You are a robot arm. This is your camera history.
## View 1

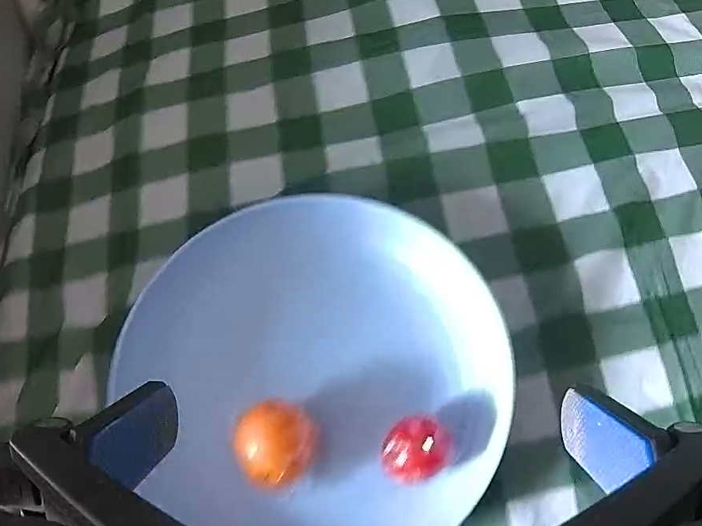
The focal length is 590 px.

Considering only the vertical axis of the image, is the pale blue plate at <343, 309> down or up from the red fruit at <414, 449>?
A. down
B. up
B.
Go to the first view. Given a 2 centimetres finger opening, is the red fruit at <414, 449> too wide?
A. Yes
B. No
A.
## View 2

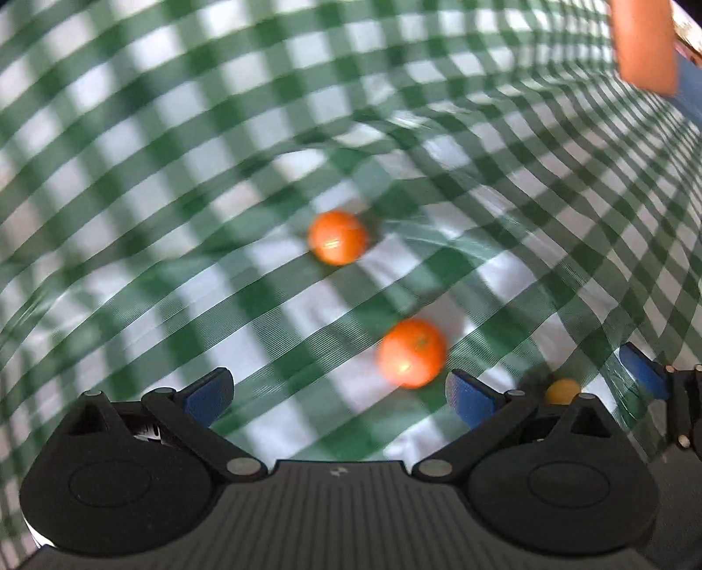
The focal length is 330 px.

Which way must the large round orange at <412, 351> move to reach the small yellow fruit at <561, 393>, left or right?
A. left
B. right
B.
